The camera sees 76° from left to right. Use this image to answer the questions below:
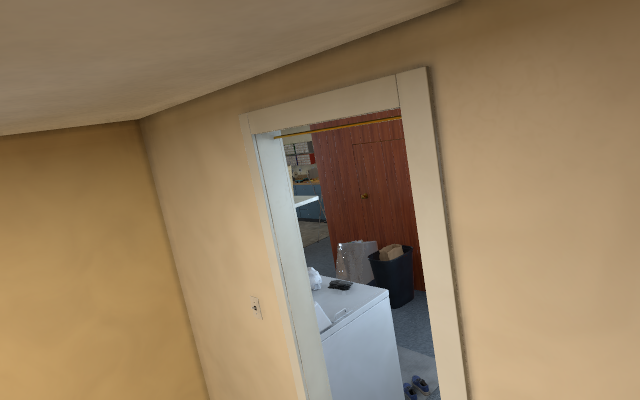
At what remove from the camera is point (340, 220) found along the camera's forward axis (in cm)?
520.7

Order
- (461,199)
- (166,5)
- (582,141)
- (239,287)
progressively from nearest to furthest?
1. (166,5)
2. (582,141)
3. (461,199)
4. (239,287)

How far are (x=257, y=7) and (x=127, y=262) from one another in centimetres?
213.2

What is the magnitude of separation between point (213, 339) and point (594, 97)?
234.3 cm

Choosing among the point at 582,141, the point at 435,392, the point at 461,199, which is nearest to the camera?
the point at 582,141

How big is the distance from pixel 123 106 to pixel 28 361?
145.2cm

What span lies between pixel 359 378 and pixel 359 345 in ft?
0.66

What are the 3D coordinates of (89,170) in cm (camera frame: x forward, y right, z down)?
(229.8, -130.0, -16.6)

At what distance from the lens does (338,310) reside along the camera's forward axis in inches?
97.36

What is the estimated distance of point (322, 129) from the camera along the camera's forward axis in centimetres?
151.1

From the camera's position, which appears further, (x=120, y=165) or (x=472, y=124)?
(x=120, y=165)

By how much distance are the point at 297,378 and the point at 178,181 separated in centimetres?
123.2

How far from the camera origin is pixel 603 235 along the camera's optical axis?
2.851 ft

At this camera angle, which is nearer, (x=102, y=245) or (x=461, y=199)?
(x=461, y=199)

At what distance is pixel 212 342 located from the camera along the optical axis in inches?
100.03

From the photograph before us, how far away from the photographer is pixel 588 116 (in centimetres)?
83.4

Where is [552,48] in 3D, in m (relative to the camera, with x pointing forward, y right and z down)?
(0.848, 0.484, -0.315)

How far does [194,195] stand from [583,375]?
184.7 cm

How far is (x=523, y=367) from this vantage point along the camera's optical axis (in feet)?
3.54

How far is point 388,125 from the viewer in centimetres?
431.2

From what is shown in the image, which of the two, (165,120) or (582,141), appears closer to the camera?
(582,141)

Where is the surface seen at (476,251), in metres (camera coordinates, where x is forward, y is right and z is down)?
(1.091, 0.419, 0.138)

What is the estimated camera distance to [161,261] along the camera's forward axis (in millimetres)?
2585
